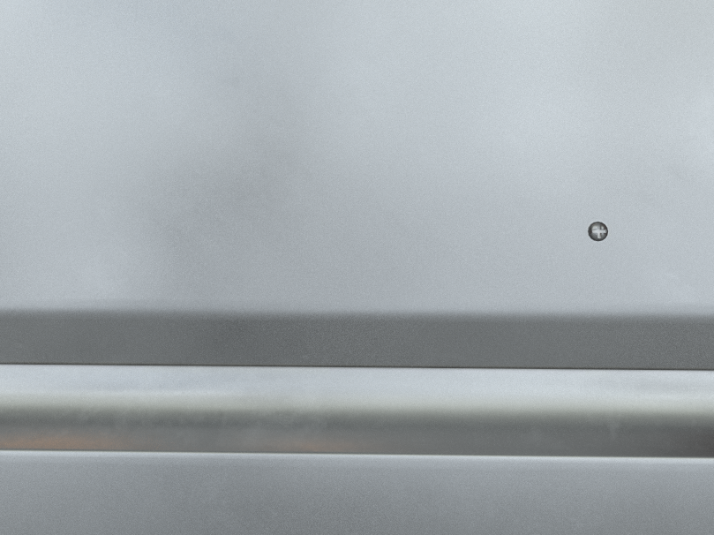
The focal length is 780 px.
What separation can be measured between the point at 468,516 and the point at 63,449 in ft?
0.55

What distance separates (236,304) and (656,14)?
0.22 metres

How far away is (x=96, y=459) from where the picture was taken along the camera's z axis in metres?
0.33

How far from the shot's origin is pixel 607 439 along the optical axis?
33 centimetres

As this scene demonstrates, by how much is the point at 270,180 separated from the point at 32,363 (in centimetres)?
13

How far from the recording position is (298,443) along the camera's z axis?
1.10 ft

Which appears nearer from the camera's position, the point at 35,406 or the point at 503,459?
the point at 503,459

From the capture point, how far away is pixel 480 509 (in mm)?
326

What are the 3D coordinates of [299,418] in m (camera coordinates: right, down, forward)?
(-0.02, 0.06, 0.34)

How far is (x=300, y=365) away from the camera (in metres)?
0.35

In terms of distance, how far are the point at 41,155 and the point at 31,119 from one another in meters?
0.02

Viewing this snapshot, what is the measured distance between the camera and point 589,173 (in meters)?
0.33

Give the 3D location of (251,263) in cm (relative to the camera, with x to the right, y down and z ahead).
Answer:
(-5, 0, 34)

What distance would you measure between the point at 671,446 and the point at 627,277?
0.23 ft

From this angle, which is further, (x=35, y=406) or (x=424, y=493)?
(x=35, y=406)

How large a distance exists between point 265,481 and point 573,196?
0.18 m

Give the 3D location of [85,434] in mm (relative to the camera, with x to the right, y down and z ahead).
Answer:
(-114, 70, 341)

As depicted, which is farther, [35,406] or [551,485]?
[35,406]

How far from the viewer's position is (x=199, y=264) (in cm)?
34

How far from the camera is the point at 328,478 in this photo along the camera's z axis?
33cm

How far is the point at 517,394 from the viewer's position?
34 centimetres
